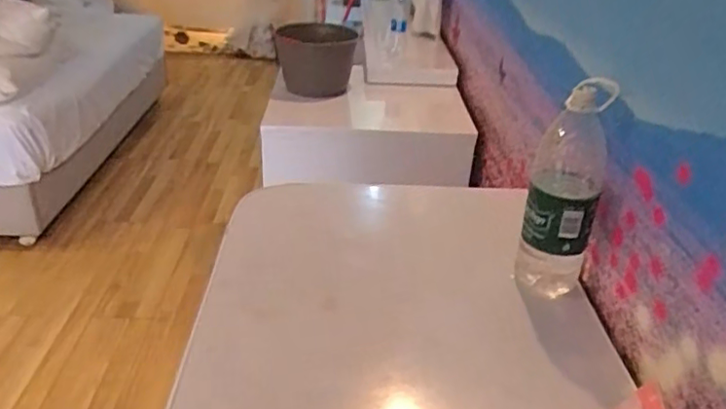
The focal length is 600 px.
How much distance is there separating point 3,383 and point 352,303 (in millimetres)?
1090

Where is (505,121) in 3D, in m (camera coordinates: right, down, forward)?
(0.268, -0.156, 1.124)

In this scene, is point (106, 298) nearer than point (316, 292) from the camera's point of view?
No

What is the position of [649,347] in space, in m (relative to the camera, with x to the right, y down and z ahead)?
(0.329, 0.163, 0.686)

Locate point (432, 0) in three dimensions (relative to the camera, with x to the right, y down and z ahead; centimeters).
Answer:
(16.6, -48.8, 143.1)

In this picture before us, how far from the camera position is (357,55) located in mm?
1392

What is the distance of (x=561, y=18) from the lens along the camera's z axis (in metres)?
0.932

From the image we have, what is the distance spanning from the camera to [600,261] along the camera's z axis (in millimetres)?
797

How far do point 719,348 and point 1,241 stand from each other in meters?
1.748

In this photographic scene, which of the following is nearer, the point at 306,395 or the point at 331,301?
the point at 306,395

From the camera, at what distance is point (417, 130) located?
1.304 meters

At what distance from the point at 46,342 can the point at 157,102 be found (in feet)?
3.434

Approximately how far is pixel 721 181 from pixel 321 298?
49.7cm

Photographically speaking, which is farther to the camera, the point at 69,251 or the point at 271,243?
the point at 69,251

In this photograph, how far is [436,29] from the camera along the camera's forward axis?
4.909 ft

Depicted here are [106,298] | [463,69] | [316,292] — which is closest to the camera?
[316,292]

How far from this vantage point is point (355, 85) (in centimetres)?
155.4

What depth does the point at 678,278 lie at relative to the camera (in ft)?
2.080

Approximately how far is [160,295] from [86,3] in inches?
56.92

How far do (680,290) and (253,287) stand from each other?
531mm

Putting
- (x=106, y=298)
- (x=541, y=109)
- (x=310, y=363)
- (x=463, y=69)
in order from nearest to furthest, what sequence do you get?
(x=310, y=363), (x=541, y=109), (x=463, y=69), (x=106, y=298)

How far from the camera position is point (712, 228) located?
581 millimetres

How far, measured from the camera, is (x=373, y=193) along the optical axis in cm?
104.3
